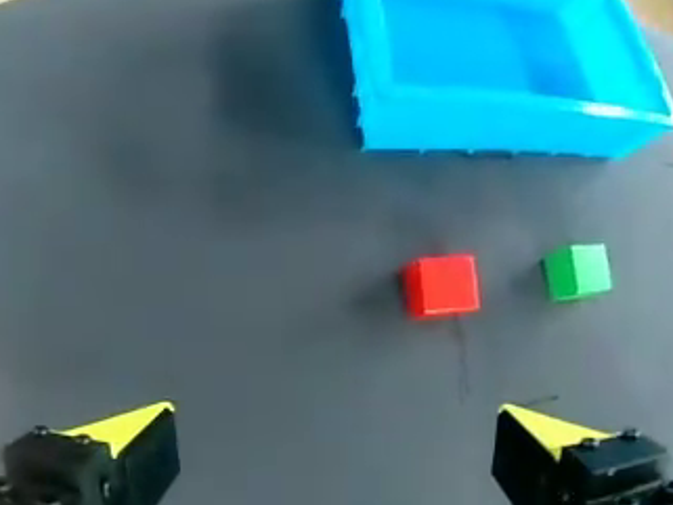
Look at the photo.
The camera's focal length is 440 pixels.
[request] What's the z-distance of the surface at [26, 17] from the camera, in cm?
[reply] The surface at [26, 17] sits about 25.9 centimeters away.
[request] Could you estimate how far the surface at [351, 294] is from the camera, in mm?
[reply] It's about 242 millimeters away.
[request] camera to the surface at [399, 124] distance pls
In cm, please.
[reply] It's roughly 23.6 centimeters from the lens.
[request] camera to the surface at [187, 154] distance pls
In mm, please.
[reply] It's roughly 251 millimeters from the lens.
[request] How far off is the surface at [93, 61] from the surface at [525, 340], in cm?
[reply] approx 34.6 centimeters
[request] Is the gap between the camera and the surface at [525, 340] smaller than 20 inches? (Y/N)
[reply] Y
